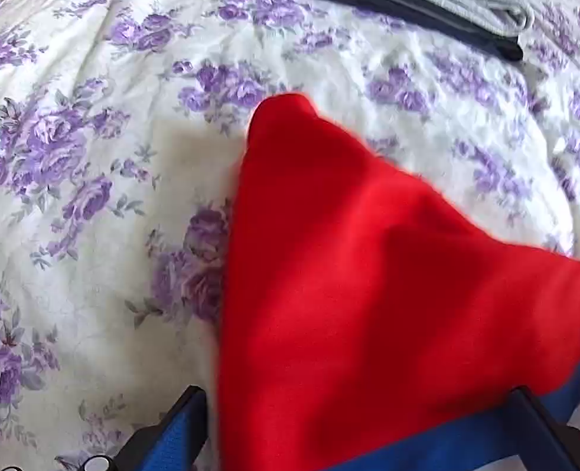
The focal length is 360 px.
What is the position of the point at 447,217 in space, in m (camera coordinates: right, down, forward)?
(0.057, -0.008, 0.124)

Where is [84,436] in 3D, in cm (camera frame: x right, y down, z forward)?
(-7.4, 6.3, 9.6)

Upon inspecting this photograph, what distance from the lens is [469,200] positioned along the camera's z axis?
177 mm

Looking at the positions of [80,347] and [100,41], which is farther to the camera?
[100,41]

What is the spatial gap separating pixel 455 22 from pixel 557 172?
16.2 cm

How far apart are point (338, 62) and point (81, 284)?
18.1 centimetres

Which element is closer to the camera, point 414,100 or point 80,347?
point 80,347

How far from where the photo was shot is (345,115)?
0.183 metres

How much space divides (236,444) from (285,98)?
0.398 feet

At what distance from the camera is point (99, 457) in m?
0.070

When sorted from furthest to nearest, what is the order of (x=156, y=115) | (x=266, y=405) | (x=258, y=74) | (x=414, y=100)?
(x=414, y=100) > (x=258, y=74) > (x=156, y=115) > (x=266, y=405)

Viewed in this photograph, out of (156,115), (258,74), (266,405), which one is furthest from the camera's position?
(258,74)

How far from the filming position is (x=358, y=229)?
112 mm

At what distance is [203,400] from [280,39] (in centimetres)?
19.8

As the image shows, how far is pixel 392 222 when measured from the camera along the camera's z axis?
11.9cm

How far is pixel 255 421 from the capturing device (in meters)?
0.090

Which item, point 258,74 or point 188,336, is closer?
point 188,336

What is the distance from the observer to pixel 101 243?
12.6 cm

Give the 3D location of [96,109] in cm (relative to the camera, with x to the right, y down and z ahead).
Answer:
(-9.5, -6.3, 15.0)

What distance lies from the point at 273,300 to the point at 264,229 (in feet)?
0.079

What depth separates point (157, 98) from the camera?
6.29 inches

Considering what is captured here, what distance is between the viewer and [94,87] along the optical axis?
0.509ft

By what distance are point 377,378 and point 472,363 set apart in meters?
0.031
